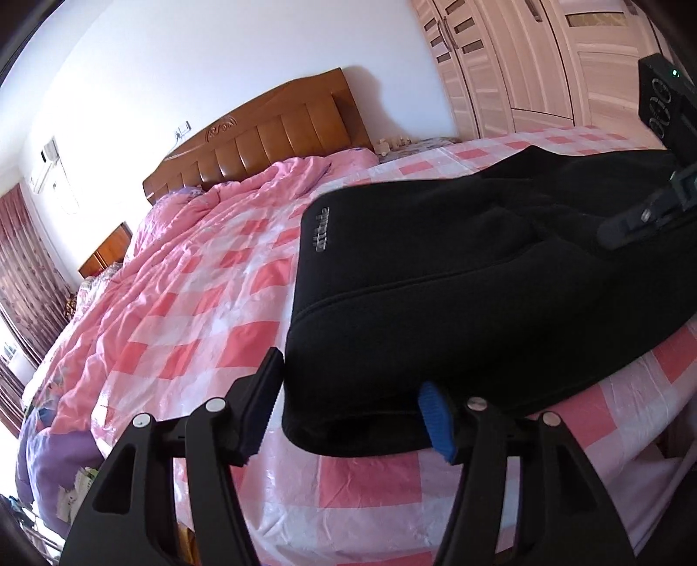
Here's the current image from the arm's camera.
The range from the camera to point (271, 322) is 254 millimetres.
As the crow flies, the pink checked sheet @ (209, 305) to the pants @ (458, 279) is 324 millimetres.
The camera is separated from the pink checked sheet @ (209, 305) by 333 millimetres.
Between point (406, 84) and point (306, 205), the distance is 1511 millimetres.
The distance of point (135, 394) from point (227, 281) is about 210 millimetres.
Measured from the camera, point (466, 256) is 135 millimetres away.
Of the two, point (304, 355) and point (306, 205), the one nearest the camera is point (304, 355).
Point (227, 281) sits 368 millimetres from the camera.
